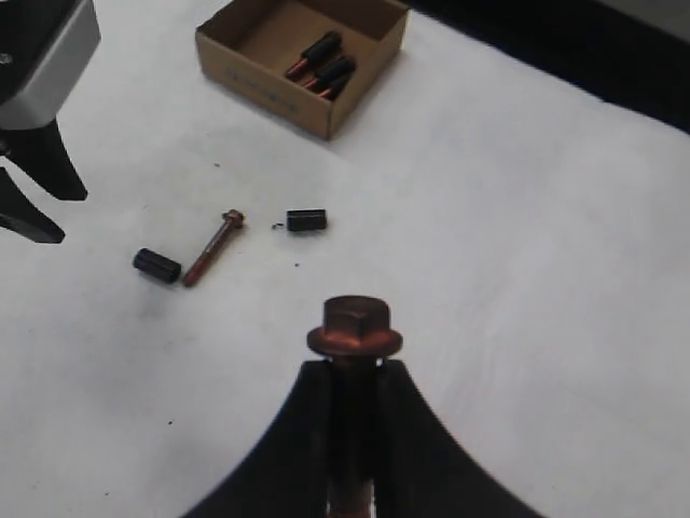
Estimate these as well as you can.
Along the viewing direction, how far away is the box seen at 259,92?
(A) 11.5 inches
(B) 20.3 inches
B
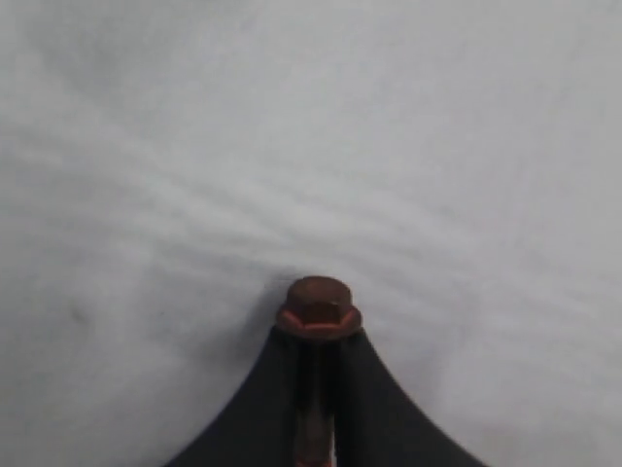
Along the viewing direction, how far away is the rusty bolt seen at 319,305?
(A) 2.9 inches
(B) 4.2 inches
B
